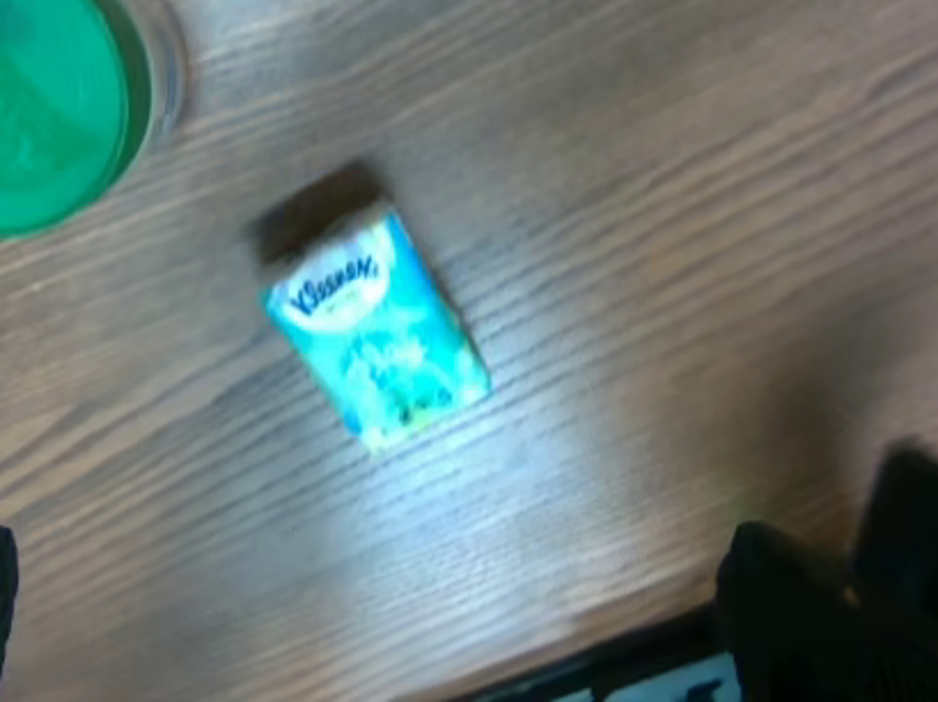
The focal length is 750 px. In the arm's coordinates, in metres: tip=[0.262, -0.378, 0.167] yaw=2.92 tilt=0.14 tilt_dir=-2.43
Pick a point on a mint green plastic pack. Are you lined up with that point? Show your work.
Mint green plastic pack: pixel (361, 310)
Going straight down, the gripper lands at: (316, 226)
Offset right in the image: about 0.013 m
Offset up in the image: about -0.023 m
Image right, in the arm's axes = (cos(yaw), sin(yaw)) = (cos(2.92), sin(2.92)) = (-0.976, 0.220)
Image up, in the arm's axes = (-sin(yaw), cos(yaw)) = (-0.220, -0.976)
Move = offset right * image right + offset up * image up = 0.013 * (-0.976, 0.220) + (-0.023) * (-0.220, -0.976) = (-0.008, 0.025) m
Target = tip + move = (0.262, -0.378) + (-0.008, 0.025) = (0.254, -0.353) m
Distance to move = sqrt((-0.008)^2 + 0.025^2) = 0.026 m
Lined up (within 0.02 m)? 0.026 >= 0.02, so no
